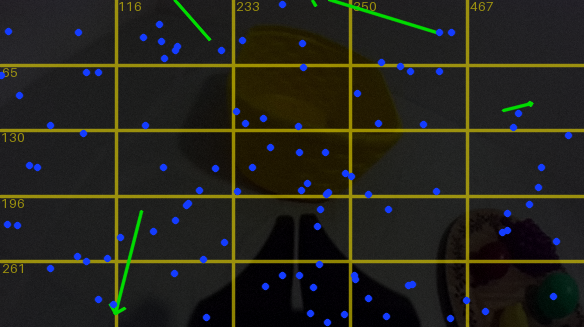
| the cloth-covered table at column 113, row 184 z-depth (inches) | 13.2 |
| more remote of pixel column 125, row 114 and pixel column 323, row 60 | pixel column 323, row 60 |
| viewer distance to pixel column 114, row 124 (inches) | 15.8 |
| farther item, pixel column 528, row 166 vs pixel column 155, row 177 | pixel column 528, row 166 |
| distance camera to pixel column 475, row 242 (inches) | 16.4 |
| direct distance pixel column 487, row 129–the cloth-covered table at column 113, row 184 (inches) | 29.4 |
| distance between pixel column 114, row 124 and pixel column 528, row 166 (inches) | 34.4 |
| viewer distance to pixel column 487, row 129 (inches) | 26.9 |
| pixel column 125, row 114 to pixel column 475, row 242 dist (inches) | 20.5 |
